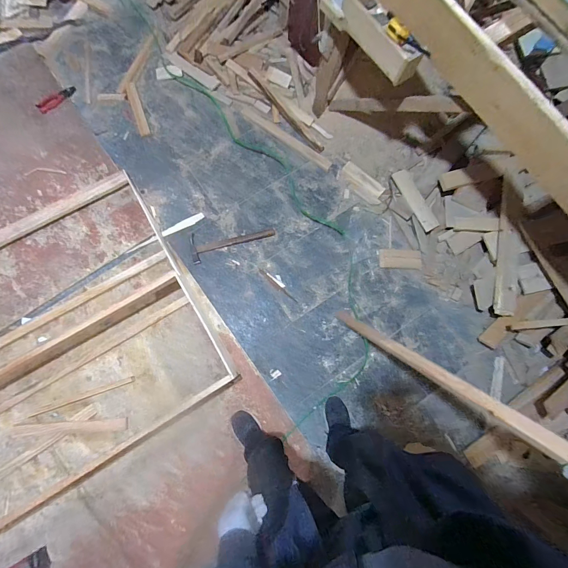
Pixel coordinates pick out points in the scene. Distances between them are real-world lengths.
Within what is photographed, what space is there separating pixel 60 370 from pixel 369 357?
1311mm

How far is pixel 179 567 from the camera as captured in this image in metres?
1.234

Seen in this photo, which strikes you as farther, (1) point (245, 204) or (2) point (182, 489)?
(1) point (245, 204)

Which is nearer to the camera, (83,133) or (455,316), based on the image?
(455,316)

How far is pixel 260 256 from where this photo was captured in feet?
4.714

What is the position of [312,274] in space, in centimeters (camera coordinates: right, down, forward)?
(13.1, -4.5, 144.2)

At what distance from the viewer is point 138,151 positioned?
1544mm

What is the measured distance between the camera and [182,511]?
124.5 cm

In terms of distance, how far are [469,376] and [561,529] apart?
632mm

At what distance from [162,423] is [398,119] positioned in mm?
1656

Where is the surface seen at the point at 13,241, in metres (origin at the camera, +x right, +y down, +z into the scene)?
(-1.226, -0.194, 1.399)

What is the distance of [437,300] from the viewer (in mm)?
1420

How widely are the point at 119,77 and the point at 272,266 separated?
1.326 m

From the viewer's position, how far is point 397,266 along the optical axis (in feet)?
4.771

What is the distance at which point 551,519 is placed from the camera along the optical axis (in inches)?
48.19

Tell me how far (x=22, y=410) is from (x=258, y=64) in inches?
78.18

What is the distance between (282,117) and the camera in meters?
1.613

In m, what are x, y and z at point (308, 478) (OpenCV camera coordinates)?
(0.096, 0.772, 1.224)

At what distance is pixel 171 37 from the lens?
5.534ft

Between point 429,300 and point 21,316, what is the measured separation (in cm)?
182.3

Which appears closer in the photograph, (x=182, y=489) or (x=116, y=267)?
(x=182, y=489)
